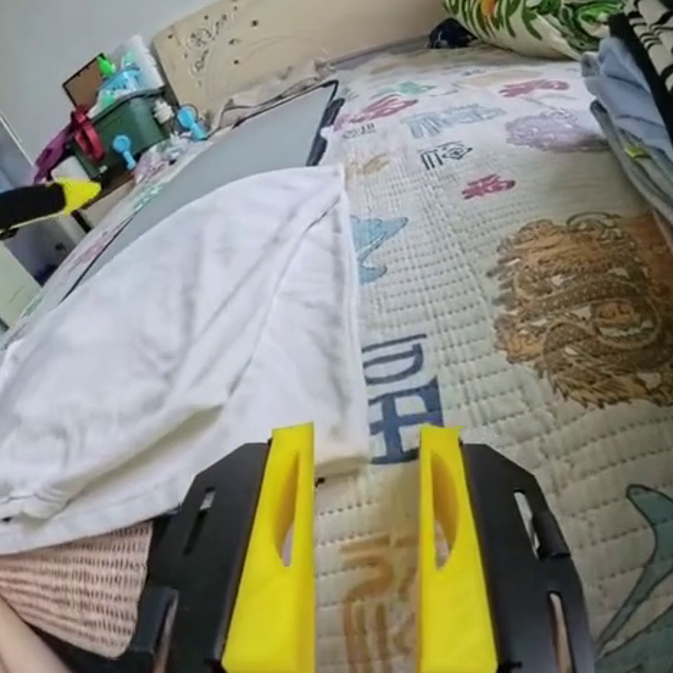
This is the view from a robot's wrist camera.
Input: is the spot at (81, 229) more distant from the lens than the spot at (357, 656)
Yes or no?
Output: Yes.
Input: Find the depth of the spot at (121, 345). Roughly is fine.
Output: 39 centimeters.
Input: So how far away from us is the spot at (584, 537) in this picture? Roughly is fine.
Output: 16 centimeters.
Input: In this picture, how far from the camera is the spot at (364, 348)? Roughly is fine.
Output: 29 centimeters.
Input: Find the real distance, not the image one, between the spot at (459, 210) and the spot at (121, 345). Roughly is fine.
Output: 36 centimeters.
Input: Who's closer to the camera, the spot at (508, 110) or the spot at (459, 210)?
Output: The spot at (459, 210).
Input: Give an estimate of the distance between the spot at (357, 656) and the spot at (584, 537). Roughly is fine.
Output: 13 centimeters.
